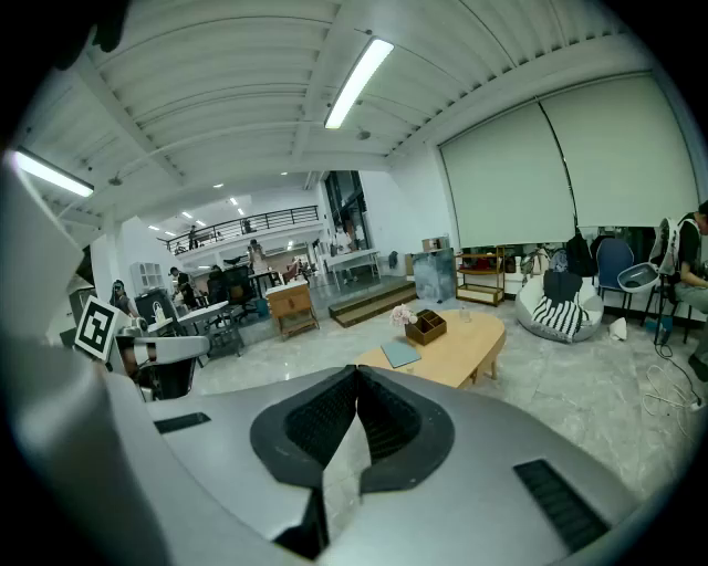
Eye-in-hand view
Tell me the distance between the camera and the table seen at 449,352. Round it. Approximately 0.7 m
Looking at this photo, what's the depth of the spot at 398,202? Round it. Approximately 3.4 m
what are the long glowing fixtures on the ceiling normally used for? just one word lighting
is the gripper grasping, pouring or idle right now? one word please idle
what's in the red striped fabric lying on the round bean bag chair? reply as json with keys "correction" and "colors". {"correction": "the striped fabric on the bean bag isn't red", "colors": ["black", "white"]}
